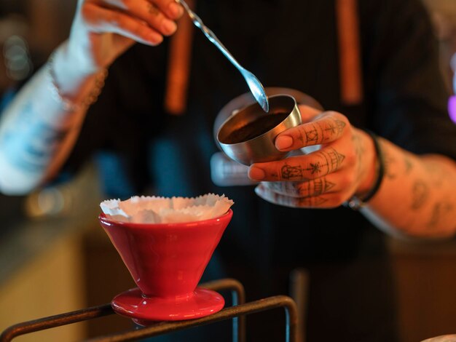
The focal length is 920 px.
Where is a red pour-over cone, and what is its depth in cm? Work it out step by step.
Pixel: (167, 267)
Opposite edges: (159, 319), (171, 223)
Span in pixels = √((171 − 159)² + (319 − 223)²) = 97 px
Physical span ≈ 7.5 cm
Distance from the camera = focal length × physical span / span in pixels = 920 × 7.5 / 97 = 71.1 cm
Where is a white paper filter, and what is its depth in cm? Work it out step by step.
Pixel: (165, 208)
Opposite edges: (101, 209), (232, 204)
Span in pixels = √((232 − 101)² + (209 − 204)²) = 131 px
Physical span ≈ 10.3 cm
Distance from the camera = focal length × physical span / span in pixels = 920 × 10.3 / 131 = 72.3 cm
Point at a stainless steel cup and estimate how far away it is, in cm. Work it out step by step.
Pixel: (262, 140)
Opposite edges: (226, 153), (296, 105)
Span in pixels = √((296 − 226)² + (153 − 105)²) = 85 px
Physical span ≈ 7.3 cm
Distance from the camera = focal length × physical span / span in pixels = 920 × 7.3 / 85 = 79.0 cm
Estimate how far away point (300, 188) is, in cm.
82.2
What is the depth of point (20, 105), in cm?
112.9
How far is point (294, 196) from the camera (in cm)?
83.5
